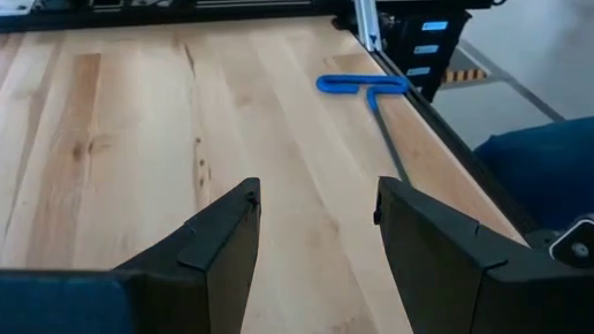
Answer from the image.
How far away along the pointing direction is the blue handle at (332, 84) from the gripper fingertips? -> 30.8 cm
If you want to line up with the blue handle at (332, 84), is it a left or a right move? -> right
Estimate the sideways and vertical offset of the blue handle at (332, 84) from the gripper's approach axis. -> right: 3.5 cm and down: 3.8 cm
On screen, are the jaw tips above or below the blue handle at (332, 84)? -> below
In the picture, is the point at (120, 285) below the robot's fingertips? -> yes
